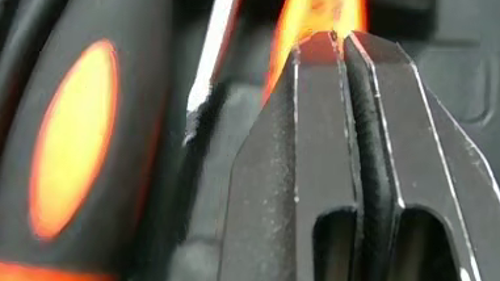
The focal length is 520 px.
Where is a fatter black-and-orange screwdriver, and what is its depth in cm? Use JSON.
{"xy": [71, 183], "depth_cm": 8.8}
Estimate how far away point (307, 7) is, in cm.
10.7
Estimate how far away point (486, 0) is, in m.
0.13
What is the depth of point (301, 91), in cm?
7.1
